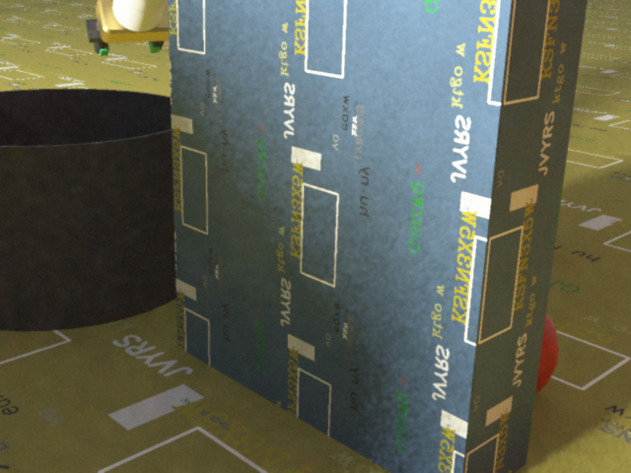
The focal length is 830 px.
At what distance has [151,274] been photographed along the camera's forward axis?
526 millimetres

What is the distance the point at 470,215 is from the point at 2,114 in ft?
1.45

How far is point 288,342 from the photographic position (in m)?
0.41

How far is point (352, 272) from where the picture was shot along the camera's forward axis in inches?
14.40

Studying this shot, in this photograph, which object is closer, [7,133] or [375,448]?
[375,448]

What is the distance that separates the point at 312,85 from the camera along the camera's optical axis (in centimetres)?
35.9

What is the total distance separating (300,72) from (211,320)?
157mm

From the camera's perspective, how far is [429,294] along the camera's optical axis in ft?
1.10

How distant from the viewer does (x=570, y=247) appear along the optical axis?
2.203ft

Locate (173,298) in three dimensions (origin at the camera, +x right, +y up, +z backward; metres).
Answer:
(-0.095, -0.041, -0.550)

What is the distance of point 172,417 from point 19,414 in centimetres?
7.6

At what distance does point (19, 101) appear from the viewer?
63.3 cm

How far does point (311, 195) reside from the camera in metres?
0.37

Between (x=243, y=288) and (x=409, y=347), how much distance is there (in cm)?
11.0

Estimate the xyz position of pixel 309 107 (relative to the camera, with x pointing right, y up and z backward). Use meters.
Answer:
(-0.003, 0.056, -0.363)

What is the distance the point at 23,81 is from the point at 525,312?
47.92 inches

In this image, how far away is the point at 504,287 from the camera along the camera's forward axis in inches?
12.94

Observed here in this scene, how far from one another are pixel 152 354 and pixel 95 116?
0.25 m

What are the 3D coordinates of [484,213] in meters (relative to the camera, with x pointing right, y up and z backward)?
(0.063, 0.009, -0.308)

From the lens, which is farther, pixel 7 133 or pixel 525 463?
pixel 7 133
